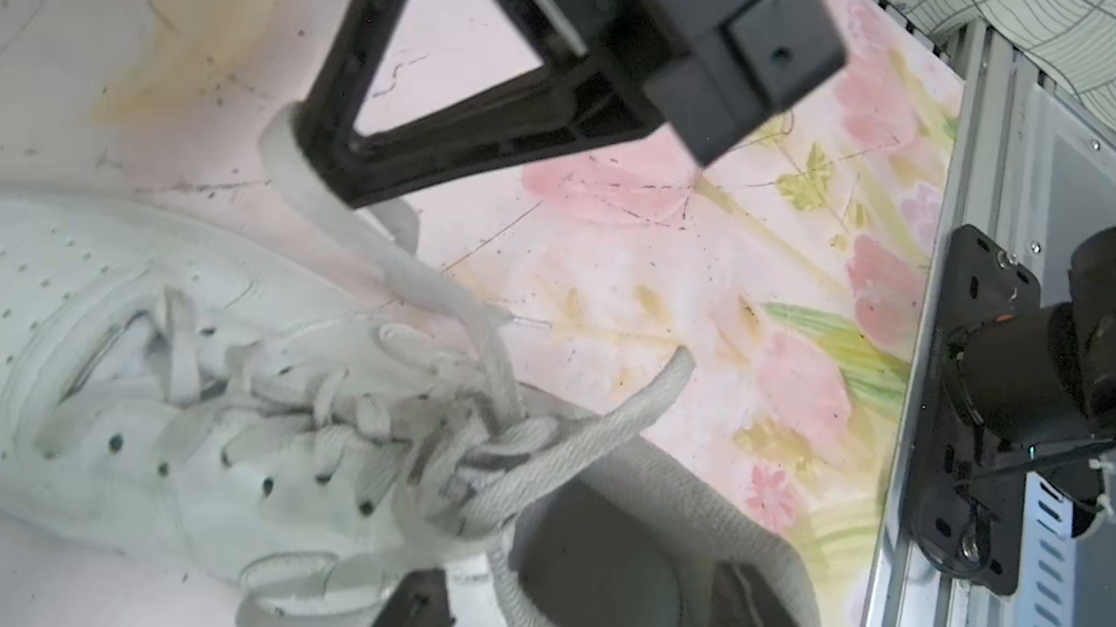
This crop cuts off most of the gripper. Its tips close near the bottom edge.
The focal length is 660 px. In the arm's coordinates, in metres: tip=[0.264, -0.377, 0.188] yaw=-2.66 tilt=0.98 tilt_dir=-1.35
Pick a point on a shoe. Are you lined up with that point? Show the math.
Shoe: at (79, 354)
Spot straight below the gripper: (473, 596)
Gap right in the image: about -0.099 m
Gap up in the image: about 0.052 m
Image right, in the arm's axes = (cos(yaw), sin(yaw)) = (cos(-2.66), sin(-2.66)) = (-0.886, -0.463)
Image up, in the arm's axes = (-sin(yaw), cos(yaw)) = (0.463, -0.886)
Move = gap right * image right + gap up * image up = -0.099 * (-0.886, -0.463) + 0.052 * (0.463, -0.886) = (0.112, 0.000) m
Goal = tip + move = (0.264, -0.377) + (0.112, 0.000) = (0.376, -0.377) m
Distance to move = sqrt(0.112^2 + 0.000^2) = 0.112 m
Lined up (within 0.02 m)? 0.112 >= 0.02, so no
